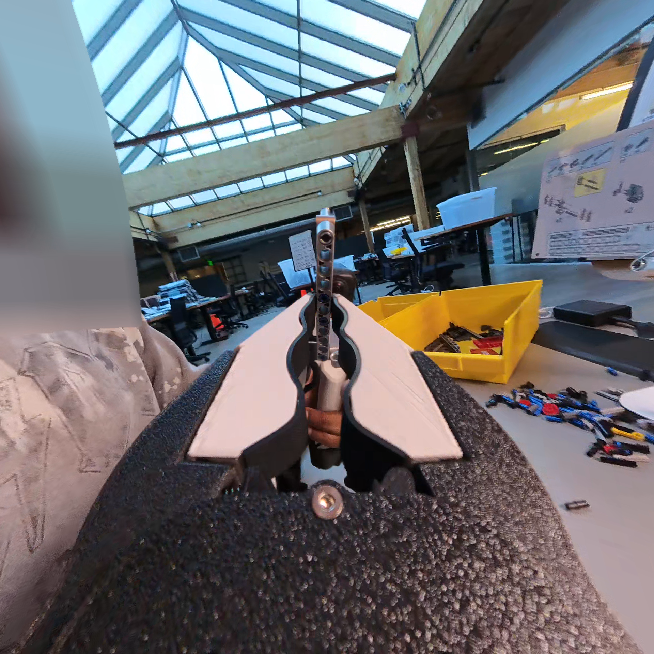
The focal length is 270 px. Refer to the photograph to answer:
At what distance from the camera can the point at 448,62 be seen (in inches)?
151.70

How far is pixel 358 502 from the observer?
52 mm

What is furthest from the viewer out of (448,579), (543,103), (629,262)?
(543,103)

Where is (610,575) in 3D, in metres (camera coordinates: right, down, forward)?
(0.188, 0.164, 0.182)

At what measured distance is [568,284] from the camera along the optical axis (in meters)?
3.25

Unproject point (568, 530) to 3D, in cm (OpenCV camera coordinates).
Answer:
(18.7, 15.8, 21.3)

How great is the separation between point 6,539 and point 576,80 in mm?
5993

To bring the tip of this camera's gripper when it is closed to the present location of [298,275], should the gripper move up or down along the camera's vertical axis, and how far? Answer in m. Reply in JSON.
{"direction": "up", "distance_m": 0.564}

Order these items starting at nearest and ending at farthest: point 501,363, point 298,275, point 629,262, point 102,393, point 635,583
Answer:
1. point 635,583
2. point 102,393
3. point 629,262
4. point 501,363
5. point 298,275

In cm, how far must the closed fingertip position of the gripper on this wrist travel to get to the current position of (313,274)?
301.0

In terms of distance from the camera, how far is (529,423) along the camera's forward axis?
332 mm

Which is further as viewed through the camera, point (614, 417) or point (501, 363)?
point (501, 363)

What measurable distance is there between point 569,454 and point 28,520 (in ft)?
1.47

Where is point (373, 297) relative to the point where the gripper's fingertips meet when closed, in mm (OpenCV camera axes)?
(831, -506, 4749)

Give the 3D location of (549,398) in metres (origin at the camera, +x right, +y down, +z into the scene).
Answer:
(0.290, 0.093, 0.356)

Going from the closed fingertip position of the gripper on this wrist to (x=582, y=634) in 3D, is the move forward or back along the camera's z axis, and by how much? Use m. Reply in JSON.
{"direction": "back", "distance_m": 0.114}

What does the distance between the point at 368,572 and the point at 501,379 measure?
1.514 feet

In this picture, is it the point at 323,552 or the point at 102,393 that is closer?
the point at 323,552

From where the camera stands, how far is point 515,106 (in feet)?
14.11

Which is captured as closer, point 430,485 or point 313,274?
point 430,485

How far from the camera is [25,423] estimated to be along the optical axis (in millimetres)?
195

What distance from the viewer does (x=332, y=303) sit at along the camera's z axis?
0.433 feet

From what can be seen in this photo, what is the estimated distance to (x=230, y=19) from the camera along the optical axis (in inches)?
174.69

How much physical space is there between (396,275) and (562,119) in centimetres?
329.1

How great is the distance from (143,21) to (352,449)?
6671 mm

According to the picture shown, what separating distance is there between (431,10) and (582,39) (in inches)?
74.71

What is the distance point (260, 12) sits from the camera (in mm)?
4254
